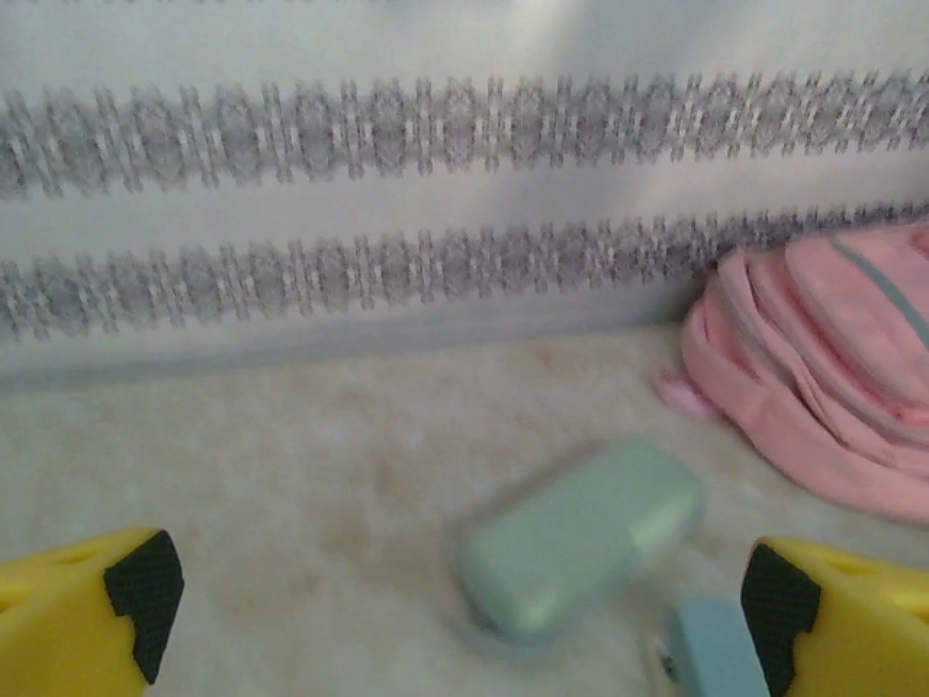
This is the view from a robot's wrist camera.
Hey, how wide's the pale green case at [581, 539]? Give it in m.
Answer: 0.079
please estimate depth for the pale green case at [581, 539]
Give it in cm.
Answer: 35.0
